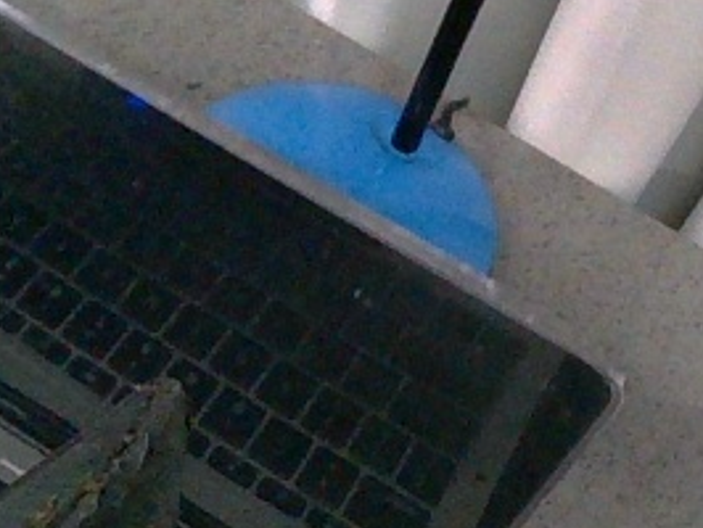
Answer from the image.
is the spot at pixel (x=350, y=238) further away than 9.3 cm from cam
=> yes
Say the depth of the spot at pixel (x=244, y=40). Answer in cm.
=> 50 cm
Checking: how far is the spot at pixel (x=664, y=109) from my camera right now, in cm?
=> 45 cm
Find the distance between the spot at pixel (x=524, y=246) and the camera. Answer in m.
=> 0.46 m
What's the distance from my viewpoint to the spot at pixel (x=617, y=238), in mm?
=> 475 mm
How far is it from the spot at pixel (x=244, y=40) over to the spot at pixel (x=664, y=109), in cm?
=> 20 cm
